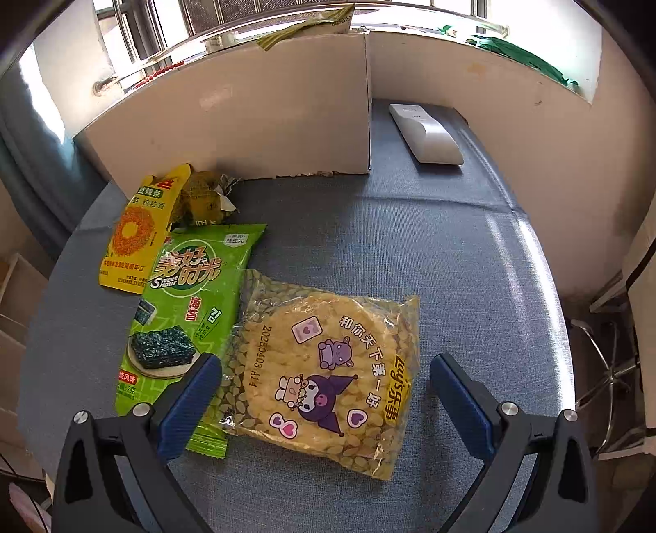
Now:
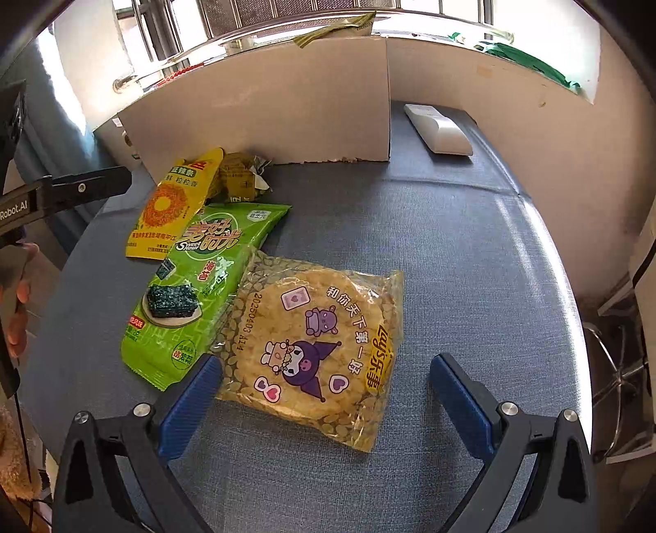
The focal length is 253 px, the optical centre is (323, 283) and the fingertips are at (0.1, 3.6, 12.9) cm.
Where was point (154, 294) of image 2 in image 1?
[139, 343]
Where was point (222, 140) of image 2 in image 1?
[189, 154]
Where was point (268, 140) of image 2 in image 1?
[240, 152]
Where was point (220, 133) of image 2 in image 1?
[193, 143]
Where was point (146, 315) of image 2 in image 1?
[136, 368]
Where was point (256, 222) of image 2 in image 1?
[235, 247]
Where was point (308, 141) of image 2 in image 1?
[283, 153]
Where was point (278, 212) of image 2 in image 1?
[257, 234]
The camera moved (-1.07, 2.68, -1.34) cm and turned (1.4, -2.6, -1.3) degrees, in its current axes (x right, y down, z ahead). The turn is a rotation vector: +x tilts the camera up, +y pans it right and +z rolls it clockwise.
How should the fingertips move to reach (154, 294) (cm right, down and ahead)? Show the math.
Same point in image 1: (139, 343)
Lens distortion: too large to triangulate
Estimated depth ≈ 14.0 cm
Right of the camera ≈ -11.1 cm
Down from the camera ≈ 0.7 cm
From the fingertips = (right, down, depth) − fingertips = (-11.1, 0.7, 14.0) − (0.1, 3.6, 12.9) = (-11.2, -2.9, 1.1) cm
Between the fingers? no
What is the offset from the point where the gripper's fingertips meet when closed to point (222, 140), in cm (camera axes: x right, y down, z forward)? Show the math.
Same point in image 1: (189, 154)
Lens distortion: too large to triangulate
Estimated depth ≈ 20.5 cm
Right of the camera ≈ -9.9 cm
Down from the camera ≈ -14.1 cm
From the fingertips = (right, down, depth) − fingertips = (-9.9, -14.1, 20.5) − (0.1, 3.6, 12.9) = (-10.0, -17.7, 7.6) cm
Between the fingers? no
